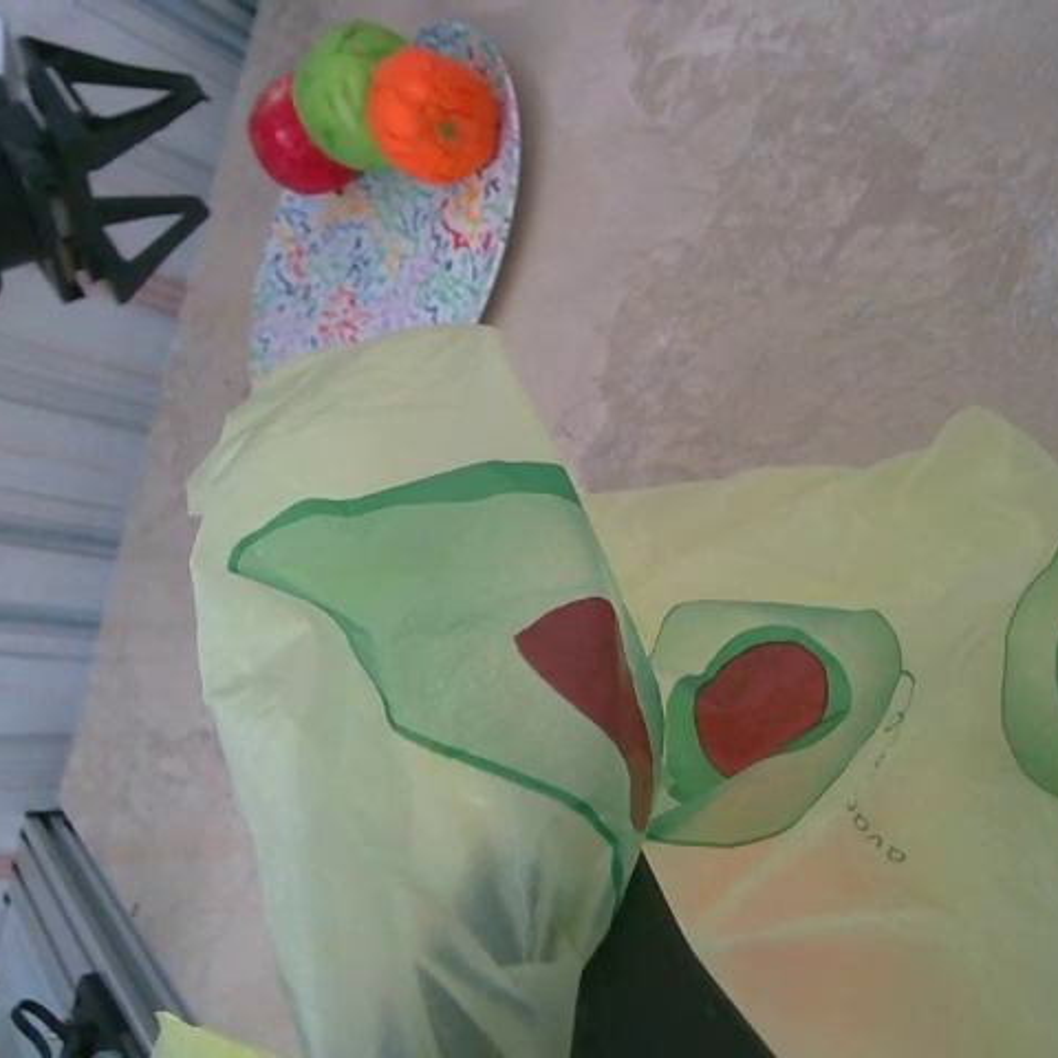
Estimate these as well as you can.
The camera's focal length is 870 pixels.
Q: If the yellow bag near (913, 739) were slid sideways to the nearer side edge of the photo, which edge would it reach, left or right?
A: right
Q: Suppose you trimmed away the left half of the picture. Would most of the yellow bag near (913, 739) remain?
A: yes
